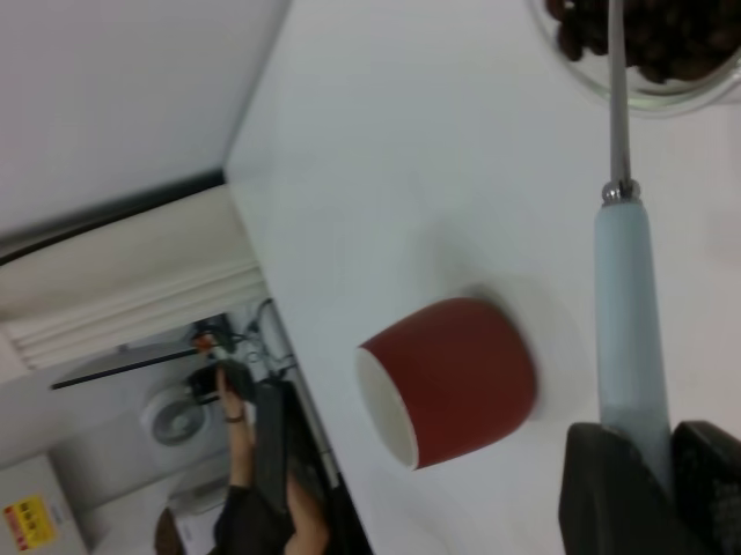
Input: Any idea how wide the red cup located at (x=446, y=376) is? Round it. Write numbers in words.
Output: Eleven centimetres.
